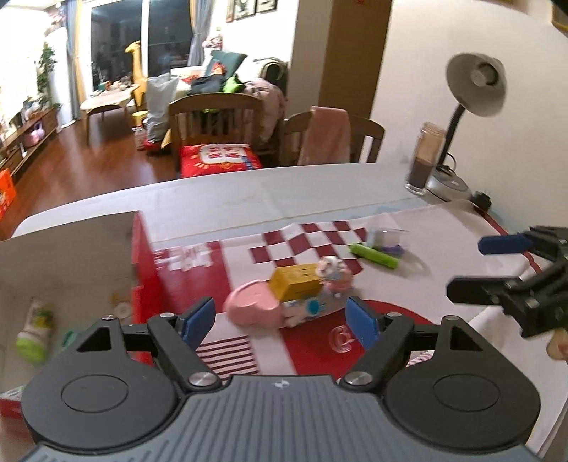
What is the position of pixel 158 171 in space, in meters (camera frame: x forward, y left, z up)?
(2.032, 1.025, 0.564)

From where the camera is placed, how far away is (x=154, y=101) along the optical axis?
1940 millimetres

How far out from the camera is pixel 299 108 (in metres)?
1.995

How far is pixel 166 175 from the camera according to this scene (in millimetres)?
1988

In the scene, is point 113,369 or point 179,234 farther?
point 179,234

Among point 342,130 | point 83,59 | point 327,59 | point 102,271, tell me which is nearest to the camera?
point 102,271

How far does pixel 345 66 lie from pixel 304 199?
1.986 m

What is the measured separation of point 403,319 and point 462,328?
2.6cm

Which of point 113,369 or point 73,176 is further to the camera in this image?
point 73,176

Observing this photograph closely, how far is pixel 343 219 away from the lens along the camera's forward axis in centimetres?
48.5

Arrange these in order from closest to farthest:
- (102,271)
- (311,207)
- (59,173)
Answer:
1. (102,271)
2. (311,207)
3. (59,173)

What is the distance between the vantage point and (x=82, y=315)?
270 millimetres

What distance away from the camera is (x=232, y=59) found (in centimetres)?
242.7

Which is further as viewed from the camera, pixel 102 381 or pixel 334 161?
pixel 334 161

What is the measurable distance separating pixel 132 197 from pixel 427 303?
563 mm

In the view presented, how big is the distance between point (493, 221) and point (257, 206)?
0.630m

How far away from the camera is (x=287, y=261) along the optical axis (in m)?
0.390

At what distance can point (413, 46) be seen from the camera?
0.764 metres

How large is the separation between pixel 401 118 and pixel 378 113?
0.498 ft

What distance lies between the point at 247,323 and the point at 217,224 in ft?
0.639

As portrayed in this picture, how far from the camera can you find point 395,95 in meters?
0.954

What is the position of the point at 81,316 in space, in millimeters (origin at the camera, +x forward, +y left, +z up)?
(268, 262, -103)

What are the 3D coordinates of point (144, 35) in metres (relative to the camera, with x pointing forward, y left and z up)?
(2.988, 2.218, 3.322)
